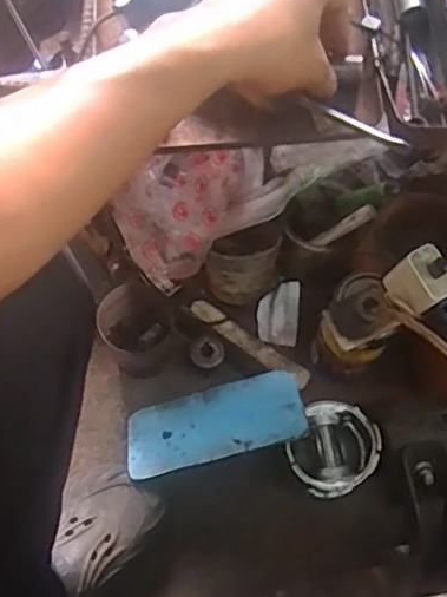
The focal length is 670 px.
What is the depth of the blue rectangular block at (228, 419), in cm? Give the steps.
Opposite edges: (126, 450), (301, 400)
Real size ~ 19.4 cm
Size in the image = sqrt((301 - 126)**2 + (450 - 400)**2) = 182 px
Distance from the camera = focal length * real size / size in the image = 670 * 19.4 / 182 = 71.4 cm
